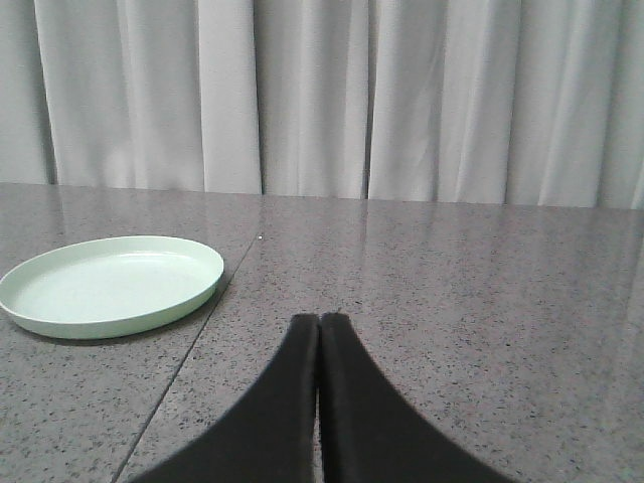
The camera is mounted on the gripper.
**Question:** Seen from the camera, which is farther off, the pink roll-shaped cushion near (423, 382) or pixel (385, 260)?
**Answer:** There isn't a pink roll-shaped cushion in this view.

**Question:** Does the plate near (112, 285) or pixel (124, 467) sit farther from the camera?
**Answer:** The plate near (112, 285)

